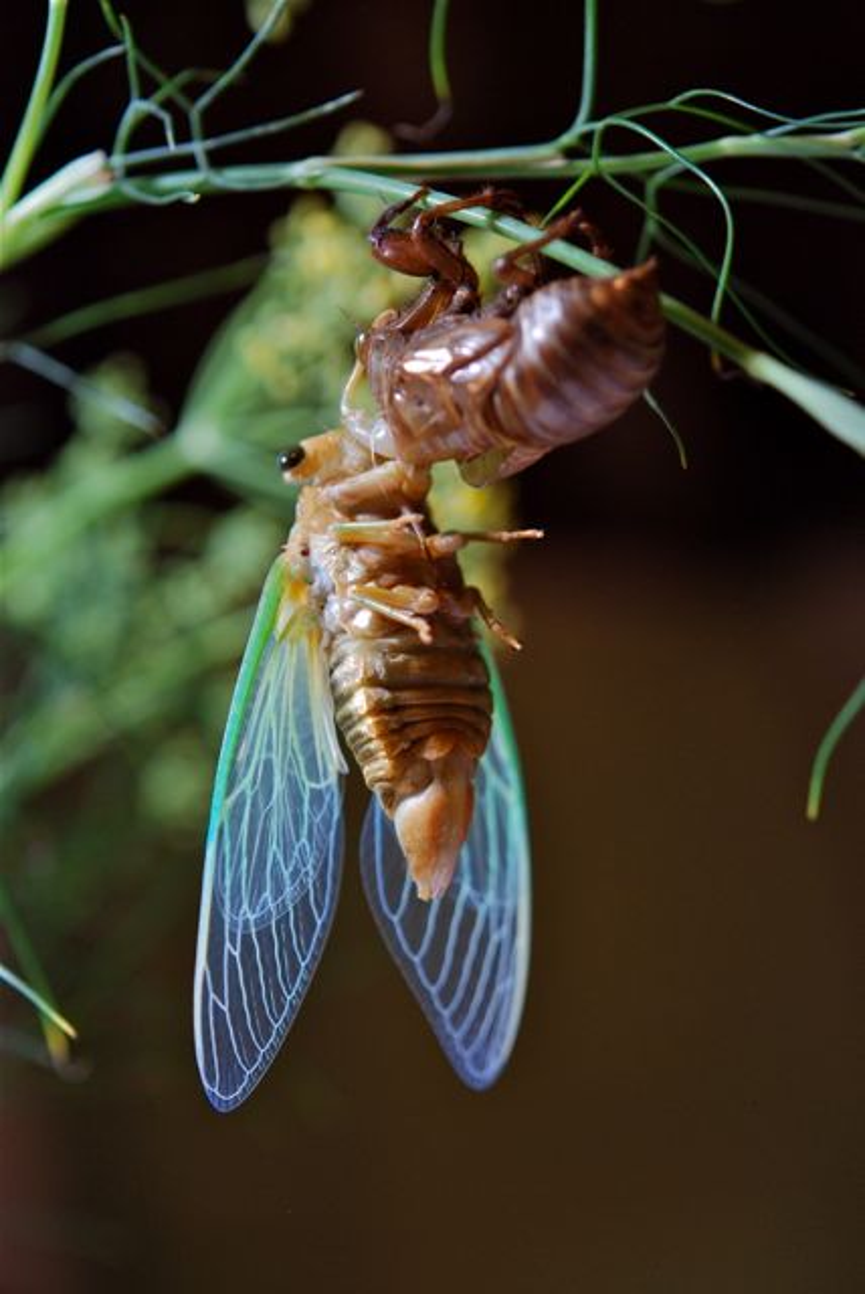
To pick up the teneral cicada at [407, 747], how wide is it across?
Answer: 2.1 centimeters
What's the depth to the teneral cicada at [407, 747]?
Answer: 15.9 centimeters
How far off is the brown shell from whoever took this picture?
Answer: 13.8 centimeters
